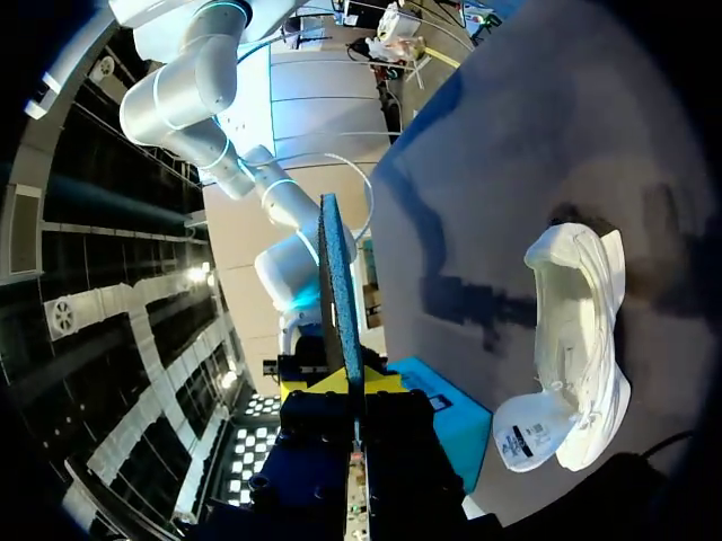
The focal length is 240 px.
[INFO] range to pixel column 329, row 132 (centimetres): 196
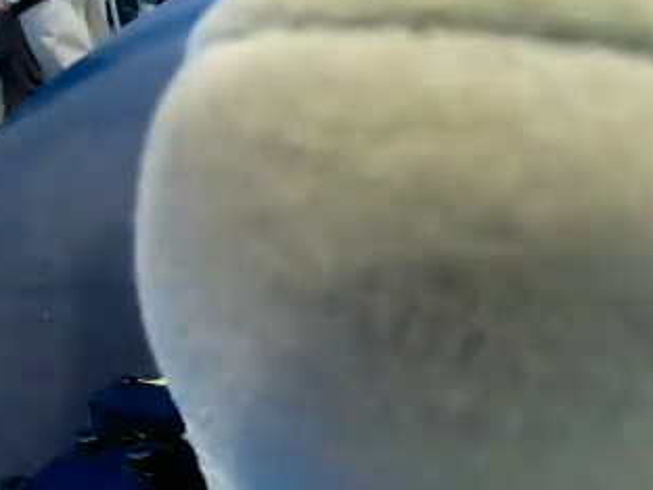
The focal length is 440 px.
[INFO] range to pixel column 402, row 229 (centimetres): 3
